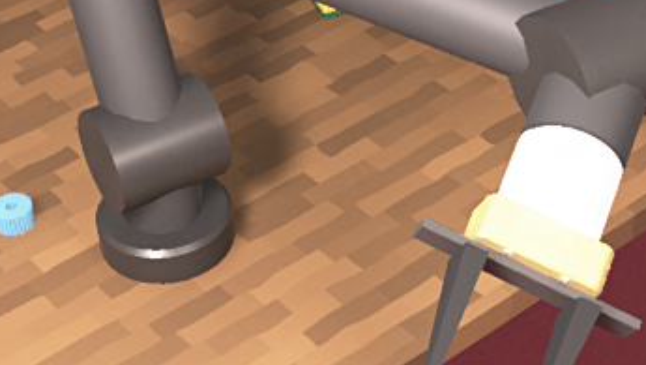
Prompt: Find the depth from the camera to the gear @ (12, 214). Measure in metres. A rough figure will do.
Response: 1.19 m

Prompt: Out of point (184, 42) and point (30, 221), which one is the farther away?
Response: point (184, 42)

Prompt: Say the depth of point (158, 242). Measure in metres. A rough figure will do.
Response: 1.13 m

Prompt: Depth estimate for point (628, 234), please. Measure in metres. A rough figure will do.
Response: 1.20 m

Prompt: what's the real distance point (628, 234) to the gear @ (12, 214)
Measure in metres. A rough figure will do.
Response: 0.49 m

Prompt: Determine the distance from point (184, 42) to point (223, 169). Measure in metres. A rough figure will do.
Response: 0.30 m

